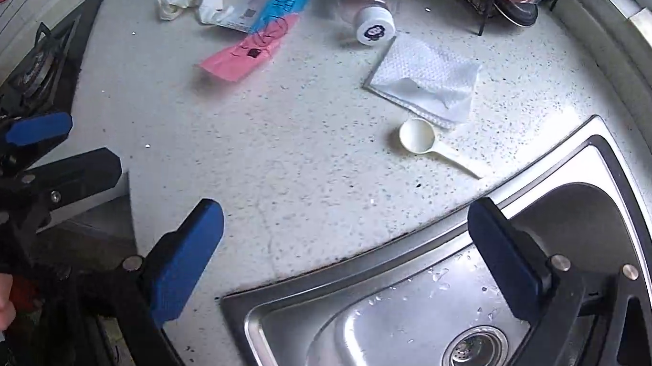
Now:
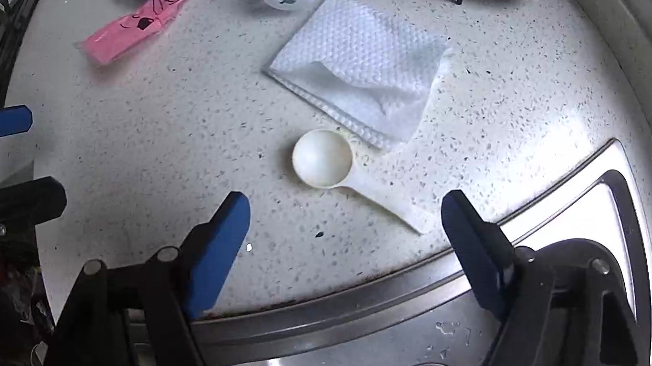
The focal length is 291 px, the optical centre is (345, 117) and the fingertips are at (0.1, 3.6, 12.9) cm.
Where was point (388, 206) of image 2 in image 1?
[458, 161]
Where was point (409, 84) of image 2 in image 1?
[461, 88]
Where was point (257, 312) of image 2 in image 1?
[381, 246]
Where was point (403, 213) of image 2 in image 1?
[468, 165]
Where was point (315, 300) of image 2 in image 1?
[420, 230]
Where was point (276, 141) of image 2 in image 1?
[381, 130]
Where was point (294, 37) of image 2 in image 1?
[382, 63]
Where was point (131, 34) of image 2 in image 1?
[246, 61]
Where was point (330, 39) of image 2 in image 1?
[406, 64]
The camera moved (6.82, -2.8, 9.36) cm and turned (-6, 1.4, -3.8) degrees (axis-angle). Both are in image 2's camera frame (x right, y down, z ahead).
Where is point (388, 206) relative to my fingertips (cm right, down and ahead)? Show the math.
In image 1: (458, 161)
Lens distortion: small
Corrected for the turn = (458, 161) rotated by (6, -1.4, 3.8) degrees = (447, 137)
Parallax in y = 137 - 206 = -69 px
Pixels from centre = 137 - 117 = 20 px
Depth = (focal length × move down - pixels from centre × move ahead) / parallax = (291 × (-2.8) - 20 × 9.36) / (-69) = (-814.8 - 187.2) / (-69) = -1002 / (-69) = 14.5 cm
Right of the camera ≈ 2.2 cm
Down from the camera ≈ 4.6 cm
Offset = (right, down, depth) - fingertips = (2.2, 4.6, 14.5) - (0.1, 3.6, 12.9) = (2.1, 1.0, 1.6) cm
Between the fingers? maybe
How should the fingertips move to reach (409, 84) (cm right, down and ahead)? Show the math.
In image 1: (461, 88)
Lens distortion: too large to triangulate
Depth ≈ 16.8 cm
Right of the camera = (x - centre x) × depth / focal length = (409 - 345) × 16.8 / 291 = 3.7 cm
Down from the camera = (y - centre y) × depth / focal length = (84 - 117) × 16.8 / 291 = -1.9 cm
Offset = (right, down, depth) - fingertips = (3.7, -1.9, 16.8) - (0.1, 3.6, 12.9) = (3.6, -5.5, 3.9) cm
Between the fingers? no
